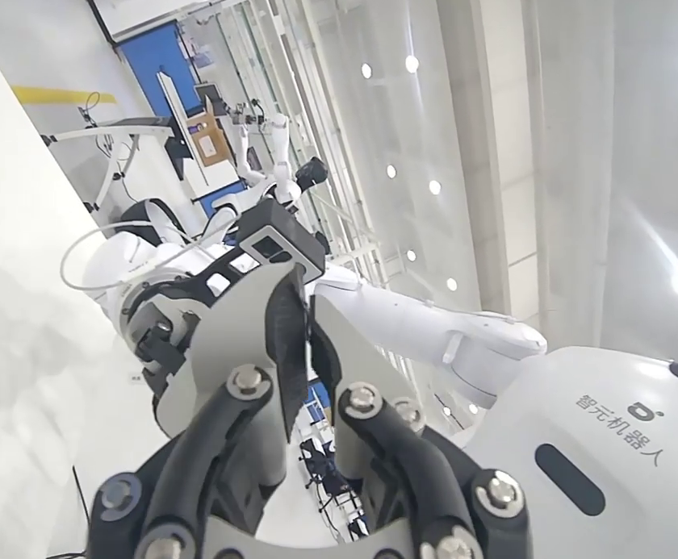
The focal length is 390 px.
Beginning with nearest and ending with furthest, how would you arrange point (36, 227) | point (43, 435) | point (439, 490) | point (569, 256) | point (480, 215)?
1. point (439, 490)
2. point (43, 435)
3. point (36, 227)
4. point (569, 256)
5. point (480, 215)

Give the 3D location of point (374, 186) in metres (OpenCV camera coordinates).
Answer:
(0.560, -1.482, 6.314)

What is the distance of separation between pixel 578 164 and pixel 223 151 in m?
3.049

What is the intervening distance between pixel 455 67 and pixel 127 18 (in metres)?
3.604

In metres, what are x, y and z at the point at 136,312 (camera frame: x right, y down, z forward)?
(-0.135, 0.022, 0.246)

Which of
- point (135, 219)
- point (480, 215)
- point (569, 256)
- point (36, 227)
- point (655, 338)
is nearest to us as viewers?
point (36, 227)

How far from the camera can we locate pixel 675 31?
2441 mm

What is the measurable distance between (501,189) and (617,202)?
1.016m

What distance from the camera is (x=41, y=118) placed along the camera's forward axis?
2.089 meters

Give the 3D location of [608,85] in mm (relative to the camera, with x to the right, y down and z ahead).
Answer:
(2026, -1458, 2986)

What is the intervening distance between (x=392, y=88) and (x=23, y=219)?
212.35 inches

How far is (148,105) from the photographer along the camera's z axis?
4.849m

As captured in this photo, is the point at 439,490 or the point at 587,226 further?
the point at 587,226

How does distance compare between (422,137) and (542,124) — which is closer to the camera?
(542,124)

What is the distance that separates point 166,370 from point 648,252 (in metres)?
4.070

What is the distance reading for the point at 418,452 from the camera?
7.6cm

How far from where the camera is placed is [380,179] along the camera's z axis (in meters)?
6.230

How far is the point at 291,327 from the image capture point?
4.51 inches

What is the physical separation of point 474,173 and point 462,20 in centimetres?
155.3

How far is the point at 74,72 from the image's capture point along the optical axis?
306.9 centimetres

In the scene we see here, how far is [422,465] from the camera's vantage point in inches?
2.88

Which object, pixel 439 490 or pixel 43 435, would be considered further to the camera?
pixel 43 435

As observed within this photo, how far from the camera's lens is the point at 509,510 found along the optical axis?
0.070 metres
